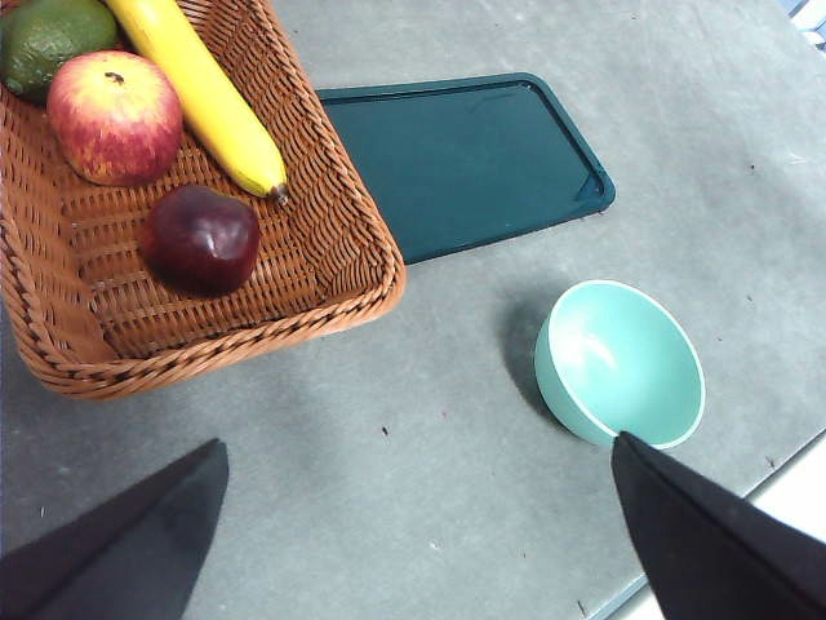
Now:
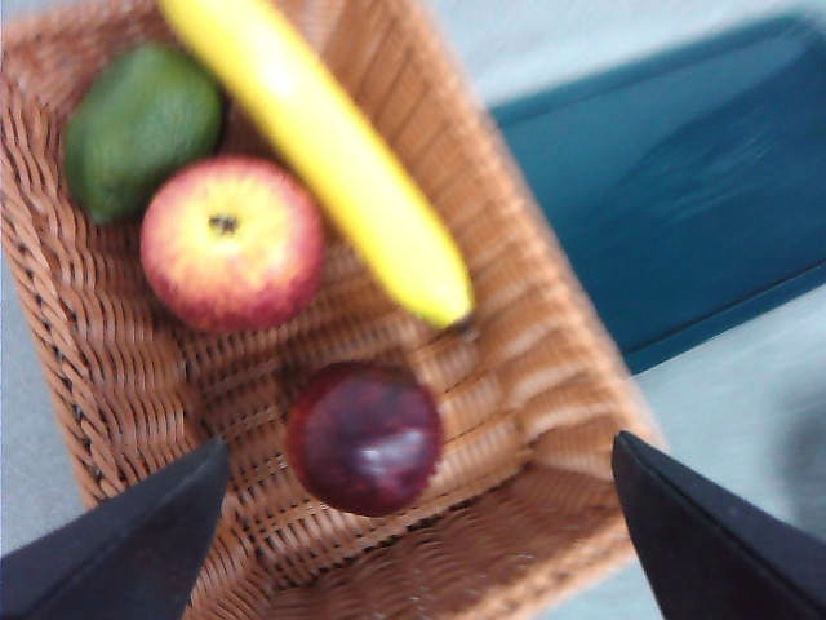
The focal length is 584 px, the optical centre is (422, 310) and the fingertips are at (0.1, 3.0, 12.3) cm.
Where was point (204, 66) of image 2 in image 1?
[108, 2]
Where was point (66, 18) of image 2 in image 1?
out of view
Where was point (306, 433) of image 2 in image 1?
[159, 217]
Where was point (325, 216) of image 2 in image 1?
[185, 113]
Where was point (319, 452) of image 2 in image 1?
[168, 223]
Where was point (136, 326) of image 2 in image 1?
[29, 163]
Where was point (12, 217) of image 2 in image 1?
out of view
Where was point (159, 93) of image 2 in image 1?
[75, 9]
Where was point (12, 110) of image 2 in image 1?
out of view
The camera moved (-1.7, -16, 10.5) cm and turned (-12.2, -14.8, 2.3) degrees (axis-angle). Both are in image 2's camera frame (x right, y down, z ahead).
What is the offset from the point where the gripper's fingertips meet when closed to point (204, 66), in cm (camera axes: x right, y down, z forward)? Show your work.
Same point in image 1: (108, 2)
Lens distortion: small
Corrected for the turn = (108, 2) rotated by (12.2, 14.8, -2.3) degrees = (239, -123)
Parallax in y = -123 - 66 = -189 px
Pixels from centre = -123 - 310 = -433 px
Depth = (focal length * move down - pixels from centre * move ahead) / parallax = (584 * (-16) - (-433) * 10.5) / (-189) = (-9344 - (-4546.5)) / (-189) = -4797.5 / (-189) = 25.4 cm
Right of the camera = (x - centre x) * depth / focal length = (204 - 422) * 25.4 / 584 = -9.5 cm
Down from the camera = (y - centre y) * depth / focal length = (66 - 310) * 25.4 / 584 = -10.6 cm
Offset = (right, down, depth) - fingertips = (-9.5, -10.6, 25.4) - (0.1, 3.0, 12.3) = (-9.6, -13.6, 13.1) cm
Between the fingers? no
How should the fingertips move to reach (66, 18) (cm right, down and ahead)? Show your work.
Same point in image 1: out of view, so can't triangulate
Depth by eye ~ 25.0 cm
Right of the camera = (x - centre x) * depth / focal length = (66 - 422) * 25.0 / 584 = -15.2 cm
Down from the camera = (y - centre y) * depth / focal length = (18 - 310) * 25.0 / 584 = -12.5 cm
Offset = (right, down, depth) - fingertips = (-15.2, -12.5, 25.0) - (0.1, 3.0, 12.3) = (-15.3, -15.5, 12.7) cm
Between the fingers? no
